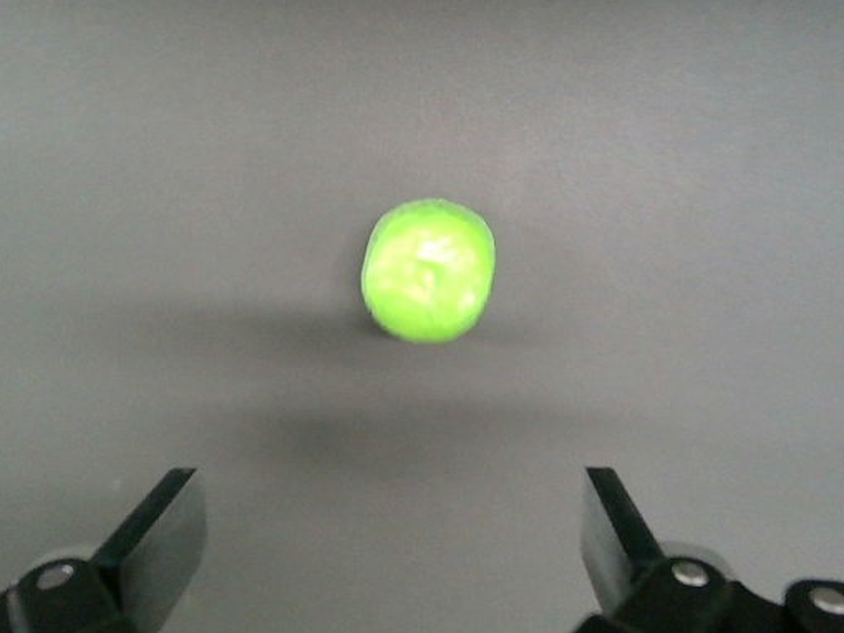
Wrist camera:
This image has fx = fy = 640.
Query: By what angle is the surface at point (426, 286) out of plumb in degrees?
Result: about 88°
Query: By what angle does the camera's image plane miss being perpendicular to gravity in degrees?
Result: about 12°
